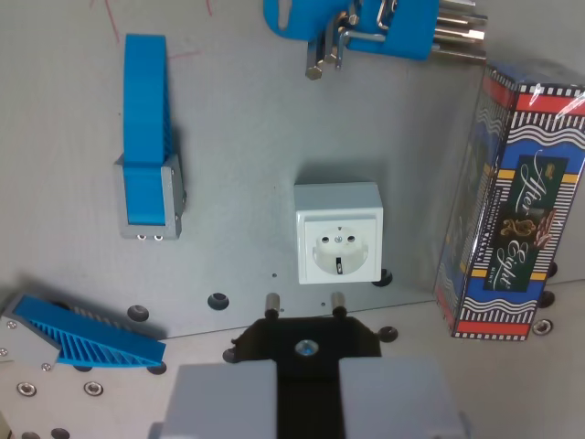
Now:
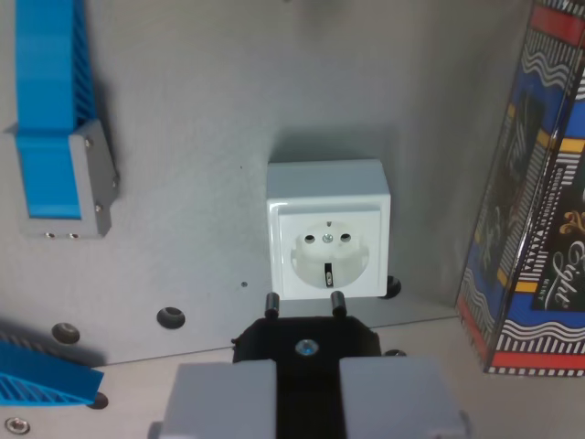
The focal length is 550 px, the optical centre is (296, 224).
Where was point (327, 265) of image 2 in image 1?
[338, 259]
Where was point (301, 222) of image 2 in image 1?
[319, 227]
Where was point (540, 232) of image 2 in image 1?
[487, 234]
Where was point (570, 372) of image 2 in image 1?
[515, 337]
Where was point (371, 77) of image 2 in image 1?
[369, 124]
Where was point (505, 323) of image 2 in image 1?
[465, 299]
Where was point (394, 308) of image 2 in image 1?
[387, 293]
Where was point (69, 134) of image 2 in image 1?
[161, 166]
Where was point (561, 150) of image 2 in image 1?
[499, 177]
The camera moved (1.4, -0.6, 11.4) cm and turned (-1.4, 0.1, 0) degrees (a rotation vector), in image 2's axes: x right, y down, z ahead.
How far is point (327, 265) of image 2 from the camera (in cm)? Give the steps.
Same point in image 1: (338, 259)
Lens distortion: small
Corrected for the turn = (338, 259) rotated by (1.4, -0.1, 0) degrees = (337, 246)
Disparity in y = 246 - 265 = -19 px
Pixels from centre = 246 - 224 = 22 px
Depth = (focal length * move down - pixels from centre * move ahead) / disparity = (550 * (-0.6) - 22 * 11.4) / (-19) = (-330 - 250.8) / (-19) = -580.8 / (-19) = 30.6 cm
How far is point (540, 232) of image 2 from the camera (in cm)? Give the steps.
Same point in image 1: (487, 234)
Lens distortion: small
Corrected for the turn = (487, 234) rotated by (1.4, -0.1, 0) degrees = (486, 221)
Disparity in x = 486 - 540 = -54 px
Pixels from centre = 486 - 296 = 190 px
Depth = (focal length * move right - pixels from centre * move ahead) / disparity = (550 * 1.4 - 190 * 11.4) / (-54) = (770 - 2166) / (-54) = -1396 / (-54) = 25.9 cm
